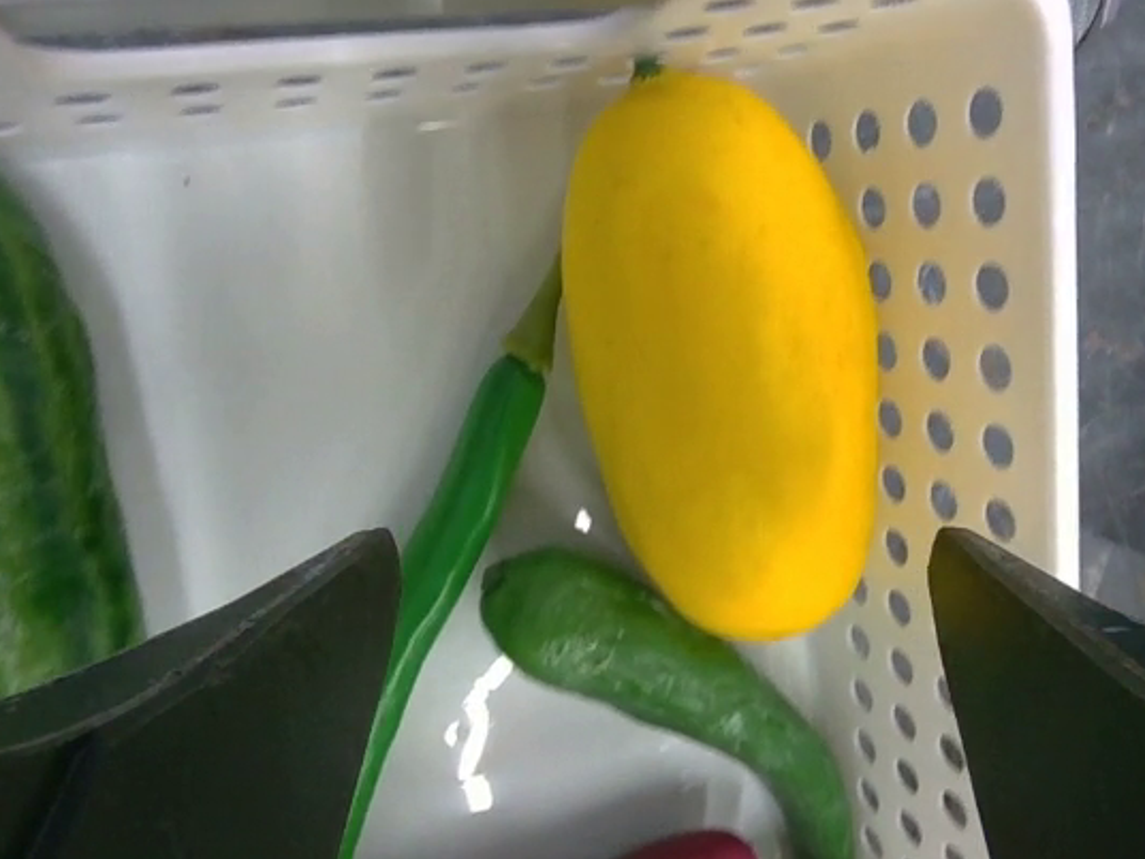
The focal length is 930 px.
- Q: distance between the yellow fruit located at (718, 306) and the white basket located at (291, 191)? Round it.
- ~9 cm
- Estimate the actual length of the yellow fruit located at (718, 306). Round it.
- ~11 cm
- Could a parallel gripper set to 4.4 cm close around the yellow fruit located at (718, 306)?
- No
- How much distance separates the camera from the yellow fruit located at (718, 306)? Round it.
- ~15 cm
